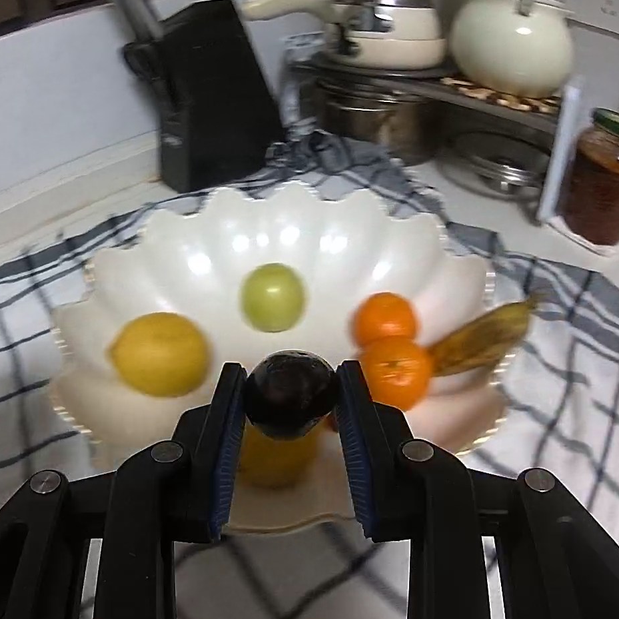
Query: From the viewpoint of someone standing in front of the camera but facing away from the lens, on which side, right or left, does the banana sit relative to the lemon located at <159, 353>?
Result: Right
Query: Hooking the banana and towing it leftward across the picture would take it which way, toward the centre or away from the centre?
Result: Toward the centre
Query: Is the lemon's pixel x-coordinate greater than half the image width?
Result: No
Query: Comparing the lemon with the dark fruit located at <292, 389>, is it an error to call the lemon the larger one?
Result: No
Query: Does the dark fruit located at <292, 389> fail to be farther from the camera than the banana?
Result: Yes
